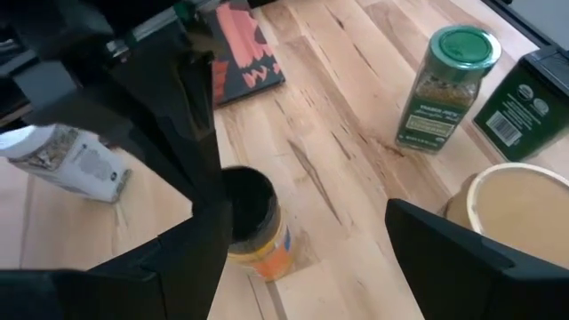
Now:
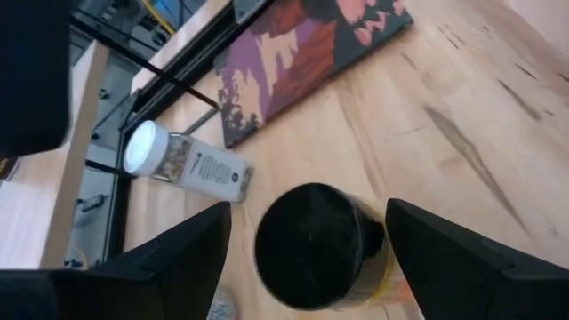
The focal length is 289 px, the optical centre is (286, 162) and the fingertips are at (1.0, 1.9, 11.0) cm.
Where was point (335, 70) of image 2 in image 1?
[224, 100]
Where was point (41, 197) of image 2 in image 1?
out of view
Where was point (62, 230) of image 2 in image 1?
out of view
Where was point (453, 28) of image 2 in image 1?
[309, 93]
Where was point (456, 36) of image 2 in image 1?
[310, 98]
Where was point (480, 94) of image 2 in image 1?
[321, 138]
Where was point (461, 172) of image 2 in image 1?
[308, 187]
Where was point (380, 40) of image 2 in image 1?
[261, 87]
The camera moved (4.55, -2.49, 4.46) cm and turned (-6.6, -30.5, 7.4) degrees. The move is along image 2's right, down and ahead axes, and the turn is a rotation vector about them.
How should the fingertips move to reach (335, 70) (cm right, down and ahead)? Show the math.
In image 1: (224, 100)
Lens distortion: small
With the camera's turn undone = (224, 100) rotated by (6.6, 30.5, -7.4) degrees = (372, 60)
Disparity in x = 372 - 335 = 37 px
Pixels from centre = 372 - 286 = 86 px
Depth = (focal length * move right - pixels from centre * move ahead) / disparity = (289 * 4.55 - 86 * 4.46) / 37 = (1314.95 - 383.56) / 37 = 931.39 / 37 = 25.2 cm
Right of the camera = (x - centre x) * depth / focal length = (335 - 286) * 25.2 / 289 = 4.3 cm
Down from the camera = (y - centre y) * depth / focal length = (70 - 162) * 25.2 / 289 = -8.0 cm
From the fingertips = (right, down, depth) - fingertips = (4.3, -8.0, 25.2) - (1.0, 1.9, 11.0) = (3.3, -9.9, 14.2) cm
Between the fingers? no
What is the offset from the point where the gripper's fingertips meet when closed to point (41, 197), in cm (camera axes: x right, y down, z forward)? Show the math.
In image 1: out of view, so can't triangulate
Depth ≈ 20.1 cm
Right of the camera ≈ -17.3 cm
Down from the camera ≈ 2.5 cm
From the fingertips = (right, down, depth) - fingertips = (-17.3, 2.5, 20.1) - (1.0, 1.9, 11.0) = (-18.3, 0.6, 9.1) cm
Between the fingers? no
